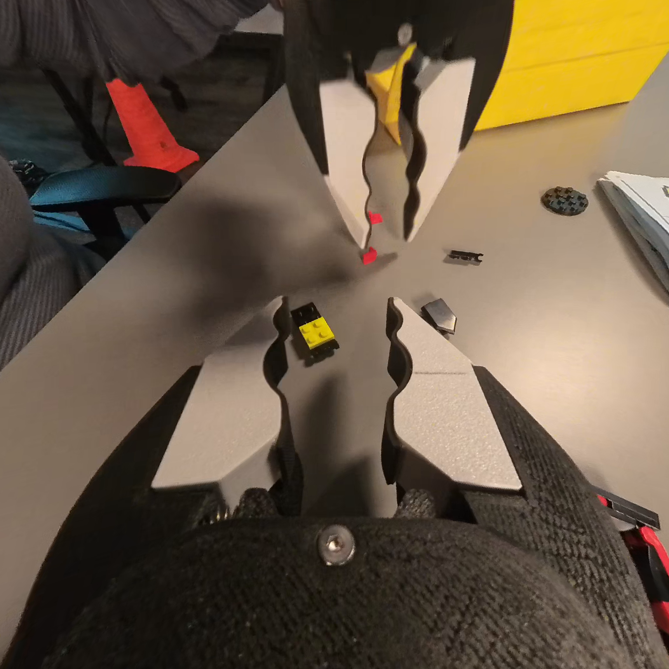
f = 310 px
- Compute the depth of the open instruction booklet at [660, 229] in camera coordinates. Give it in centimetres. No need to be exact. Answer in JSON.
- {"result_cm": 20}
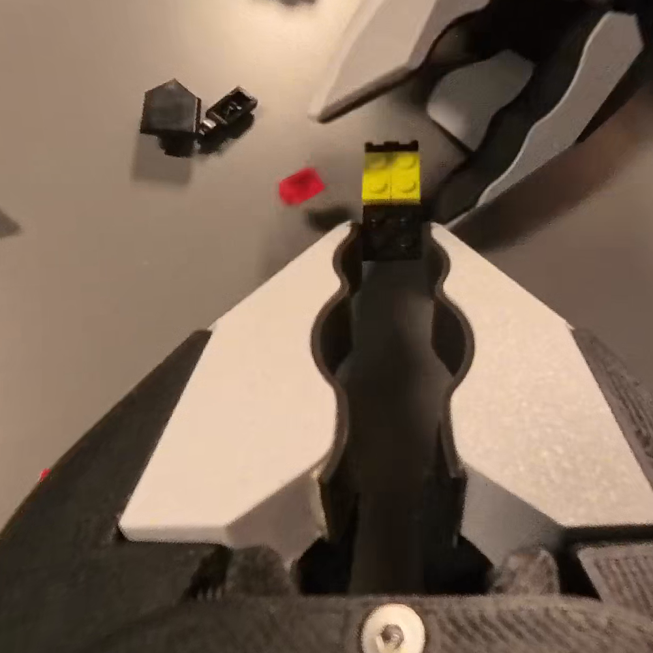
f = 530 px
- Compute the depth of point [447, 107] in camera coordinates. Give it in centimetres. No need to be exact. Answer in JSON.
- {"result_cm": 19}
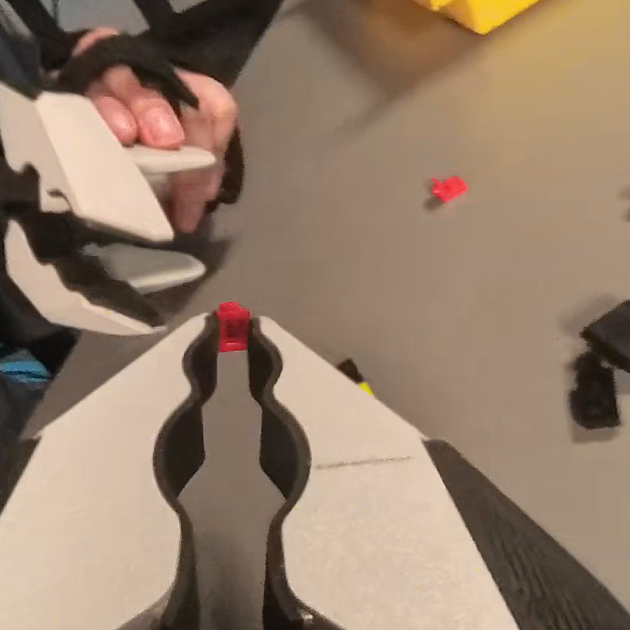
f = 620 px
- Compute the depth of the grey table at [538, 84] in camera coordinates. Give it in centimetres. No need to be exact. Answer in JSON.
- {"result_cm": 28}
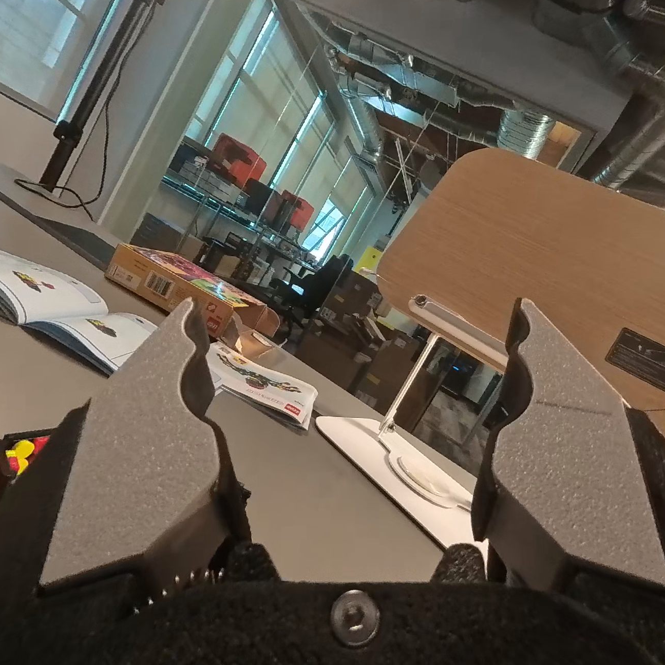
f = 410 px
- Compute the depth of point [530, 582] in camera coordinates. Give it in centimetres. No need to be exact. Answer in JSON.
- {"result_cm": 7}
